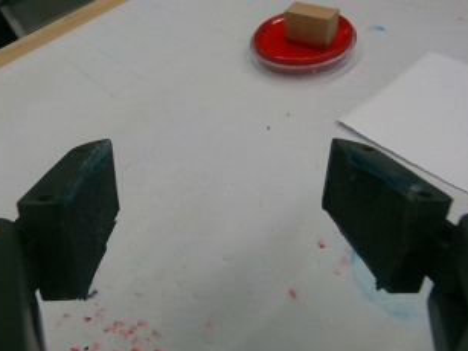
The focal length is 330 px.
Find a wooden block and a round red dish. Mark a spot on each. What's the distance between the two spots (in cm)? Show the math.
Wooden block: at (310, 19), depth ≈ 23.2 cm
Round red dish: at (284, 57), depth ≈ 24.4 cm
Difference across the image ≈ 2.7 cm
Depth difference = 24.4 - 23.2 = 1.2 cm
Distance = sqrt(difference across the image^2 + depth difference^2) = sqrt(2.7^2 + 1.2^2) = 3.0 cm
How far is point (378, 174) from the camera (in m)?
0.09
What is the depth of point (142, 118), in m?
0.25
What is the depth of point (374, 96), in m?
0.22
